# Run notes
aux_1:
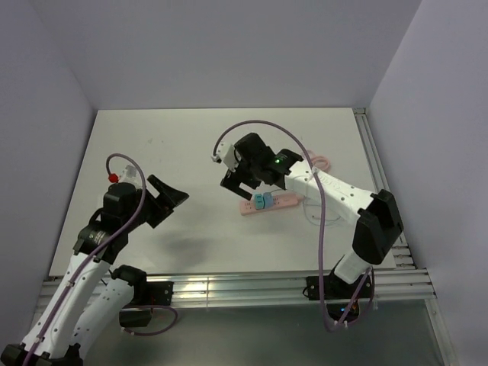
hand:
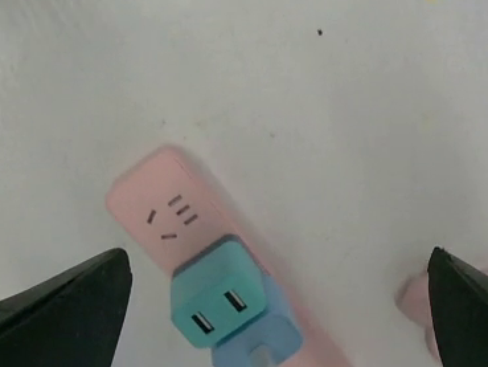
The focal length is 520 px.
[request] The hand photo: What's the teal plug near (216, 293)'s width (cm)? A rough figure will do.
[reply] 5
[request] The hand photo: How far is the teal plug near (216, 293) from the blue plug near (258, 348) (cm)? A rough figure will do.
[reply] 4
